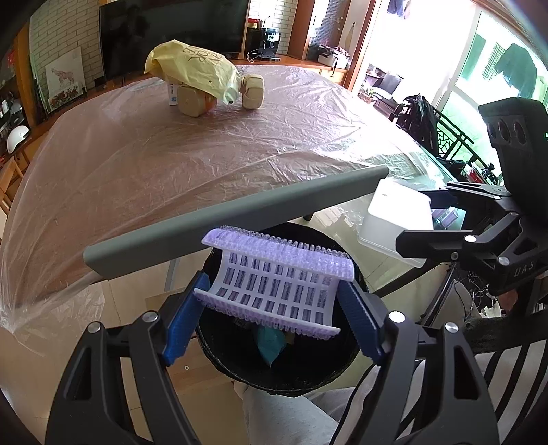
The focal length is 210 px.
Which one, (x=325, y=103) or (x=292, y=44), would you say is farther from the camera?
(x=292, y=44)

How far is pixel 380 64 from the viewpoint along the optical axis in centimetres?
247.5

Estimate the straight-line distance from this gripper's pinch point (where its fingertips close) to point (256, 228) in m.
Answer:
0.05

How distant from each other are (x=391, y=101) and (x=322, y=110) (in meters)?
3.00

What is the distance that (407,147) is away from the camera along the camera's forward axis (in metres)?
0.30

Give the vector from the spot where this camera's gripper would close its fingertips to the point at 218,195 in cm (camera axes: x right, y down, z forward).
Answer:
(-4.5, -5.9, 3.9)

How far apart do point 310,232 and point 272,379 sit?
0.707 feet

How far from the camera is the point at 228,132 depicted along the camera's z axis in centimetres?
22.4

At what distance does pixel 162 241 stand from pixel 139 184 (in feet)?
0.25

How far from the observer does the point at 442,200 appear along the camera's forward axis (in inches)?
5.97

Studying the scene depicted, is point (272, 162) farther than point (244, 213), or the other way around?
point (272, 162)

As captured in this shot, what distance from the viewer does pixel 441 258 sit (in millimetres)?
91

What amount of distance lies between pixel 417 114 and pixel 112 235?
2.14m

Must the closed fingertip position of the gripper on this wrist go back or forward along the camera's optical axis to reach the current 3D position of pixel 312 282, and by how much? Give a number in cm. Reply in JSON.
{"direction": "back", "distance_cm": 3.3}

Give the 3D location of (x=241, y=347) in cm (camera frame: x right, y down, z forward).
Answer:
(-4.9, 20.0, 29.6)

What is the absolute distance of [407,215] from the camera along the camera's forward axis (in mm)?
121

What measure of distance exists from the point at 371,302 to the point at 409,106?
206.2 cm

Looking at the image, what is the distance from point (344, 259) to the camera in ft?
0.33

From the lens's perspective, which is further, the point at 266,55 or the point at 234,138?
the point at 266,55

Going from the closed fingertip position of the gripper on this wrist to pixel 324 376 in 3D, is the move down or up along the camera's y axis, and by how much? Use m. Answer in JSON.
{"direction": "down", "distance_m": 0.151}

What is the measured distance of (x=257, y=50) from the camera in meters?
1.49

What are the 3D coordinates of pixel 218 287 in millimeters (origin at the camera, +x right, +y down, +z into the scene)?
(-27, 31, 99)

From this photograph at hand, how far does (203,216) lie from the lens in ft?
0.44

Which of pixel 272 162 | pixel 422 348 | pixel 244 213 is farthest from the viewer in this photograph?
pixel 272 162

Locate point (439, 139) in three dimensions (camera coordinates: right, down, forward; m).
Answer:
(1.733, -0.872, 1.531)

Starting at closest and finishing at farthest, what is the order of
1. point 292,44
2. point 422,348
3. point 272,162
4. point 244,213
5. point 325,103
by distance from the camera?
point 422,348
point 244,213
point 272,162
point 325,103
point 292,44

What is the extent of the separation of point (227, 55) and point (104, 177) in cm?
199.6
